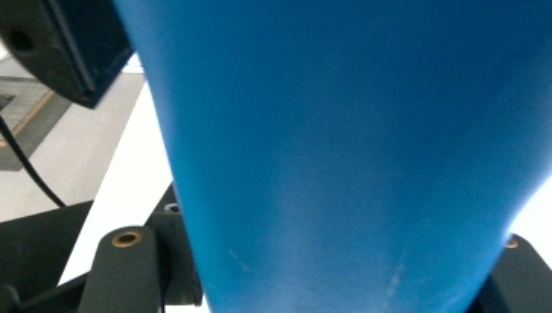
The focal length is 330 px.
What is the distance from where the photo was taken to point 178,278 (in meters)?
0.080

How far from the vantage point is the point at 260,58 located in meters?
0.035

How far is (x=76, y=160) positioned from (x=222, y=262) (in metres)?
1.371

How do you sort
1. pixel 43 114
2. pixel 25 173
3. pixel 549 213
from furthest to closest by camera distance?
1. pixel 43 114
2. pixel 25 173
3. pixel 549 213

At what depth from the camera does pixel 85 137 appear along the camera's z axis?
51.55 inches

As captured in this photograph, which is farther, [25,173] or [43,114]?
[43,114]

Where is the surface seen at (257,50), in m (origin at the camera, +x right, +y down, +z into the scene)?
(-0.002, -0.011, 0.034)

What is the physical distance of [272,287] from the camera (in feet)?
0.196

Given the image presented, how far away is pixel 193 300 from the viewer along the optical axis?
81 millimetres

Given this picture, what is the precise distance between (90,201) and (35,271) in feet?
0.354

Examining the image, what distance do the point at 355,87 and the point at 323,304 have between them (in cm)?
4.3

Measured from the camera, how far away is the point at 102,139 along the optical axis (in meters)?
1.314

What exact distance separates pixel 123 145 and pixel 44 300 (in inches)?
9.93

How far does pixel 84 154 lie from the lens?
1237 mm

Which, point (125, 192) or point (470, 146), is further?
point (125, 192)

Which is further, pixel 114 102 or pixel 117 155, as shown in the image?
pixel 114 102

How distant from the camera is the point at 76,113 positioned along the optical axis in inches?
55.85

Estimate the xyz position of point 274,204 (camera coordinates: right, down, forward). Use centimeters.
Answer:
(0.0, 0.7, 4.7)

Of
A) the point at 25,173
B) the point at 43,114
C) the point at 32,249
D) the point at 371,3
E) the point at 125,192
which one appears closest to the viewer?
the point at 371,3

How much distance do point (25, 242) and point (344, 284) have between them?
1.321 feet

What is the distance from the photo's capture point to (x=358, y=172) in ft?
0.140

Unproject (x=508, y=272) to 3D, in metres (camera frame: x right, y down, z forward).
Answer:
(0.047, 0.024, 0.069)

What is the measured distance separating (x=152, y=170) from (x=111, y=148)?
114.4 cm
